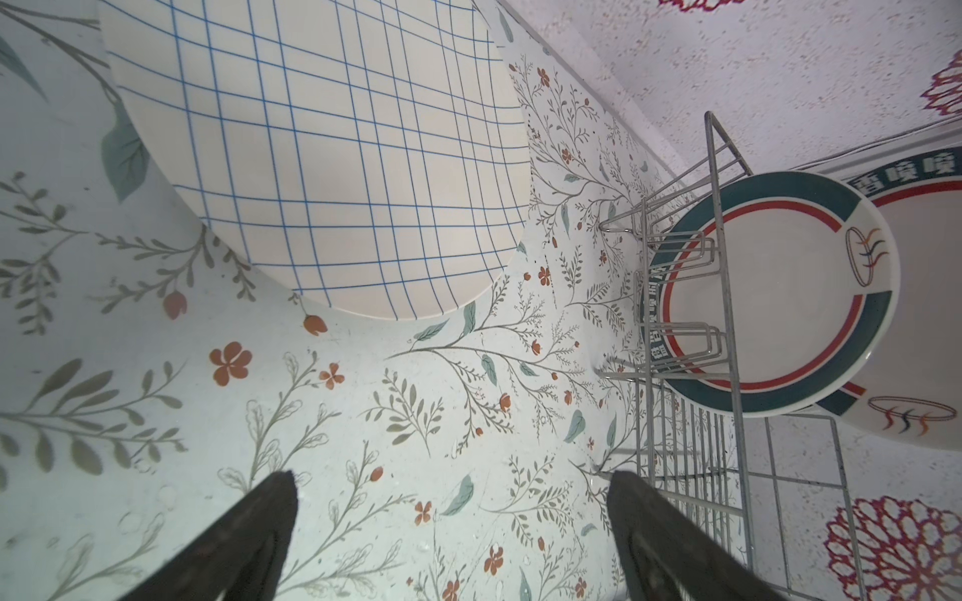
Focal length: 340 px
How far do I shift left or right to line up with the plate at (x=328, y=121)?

Left 2.8 inches

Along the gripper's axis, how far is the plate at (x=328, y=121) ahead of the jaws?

5.6 inches

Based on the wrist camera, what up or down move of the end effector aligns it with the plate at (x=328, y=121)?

Up 3.4 inches

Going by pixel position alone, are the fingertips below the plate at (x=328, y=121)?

Yes

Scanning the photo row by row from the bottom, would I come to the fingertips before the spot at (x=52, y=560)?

No

